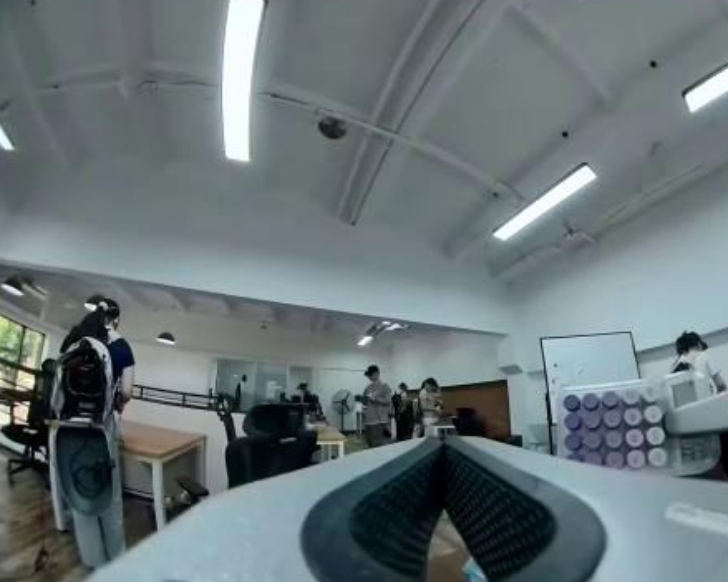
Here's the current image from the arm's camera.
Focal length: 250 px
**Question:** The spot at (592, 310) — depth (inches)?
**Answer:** Approximately 88.0in.

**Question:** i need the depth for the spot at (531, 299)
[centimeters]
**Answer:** The camera is 323.4cm from the spot at (531, 299).

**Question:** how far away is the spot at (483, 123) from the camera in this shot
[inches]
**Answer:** Estimated at 74.7in.

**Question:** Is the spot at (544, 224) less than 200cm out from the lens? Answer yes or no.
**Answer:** no

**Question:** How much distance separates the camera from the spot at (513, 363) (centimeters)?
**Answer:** 318.8cm or so.

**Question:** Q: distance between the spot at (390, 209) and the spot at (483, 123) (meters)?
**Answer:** Around 1.529m.

